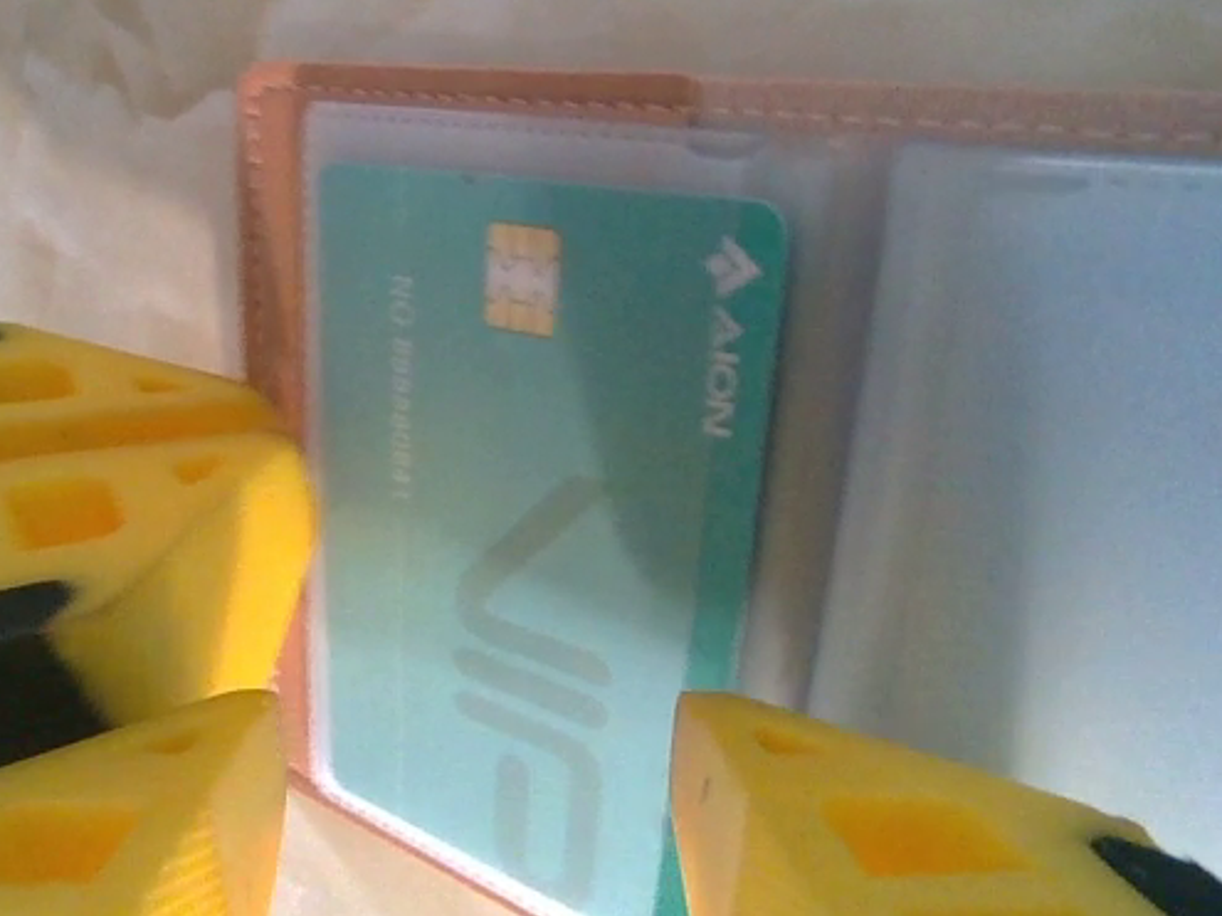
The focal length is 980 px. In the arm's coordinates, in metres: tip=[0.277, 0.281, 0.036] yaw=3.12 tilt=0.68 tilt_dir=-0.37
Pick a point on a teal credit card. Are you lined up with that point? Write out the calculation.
Teal credit card: at (524, 561)
Going straight down, the gripper lands at: (576, 665)
Gap right in the picture ≈ -0.006 m
Gap up in the picture ≈ 0.011 m
Picture right, in the arm's axes = (cos(yaw), sin(yaw)) = (cos(3.12), sin(3.12)) = (-1.000, 0.022)
Picture up, in the arm's axes = (-sin(yaw), cos(yaw)) = (-0.022, -1.000)
Move = gap right × picture right + gap up × picture up = -0.006 × (-1.000, 0.022) + 0.011 × (-0.022, -1.000) = (0.006, -0.011) m
New position = tip + move = (0.277, 0.281) + (0.006, -0.011) = (0.283, 0.270) m
Distance to move = √(0.006² + (-0.011)²) = 0.013 m
Lined up (within 0.02 m)? 0.013 < 0.02, so yes
